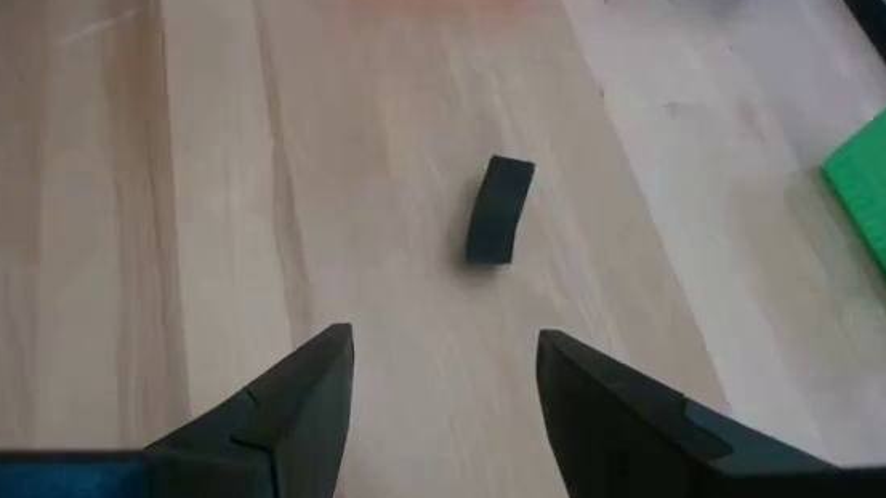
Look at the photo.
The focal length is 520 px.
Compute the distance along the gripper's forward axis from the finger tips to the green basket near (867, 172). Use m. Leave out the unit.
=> 0.211
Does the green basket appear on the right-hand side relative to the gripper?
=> Yes
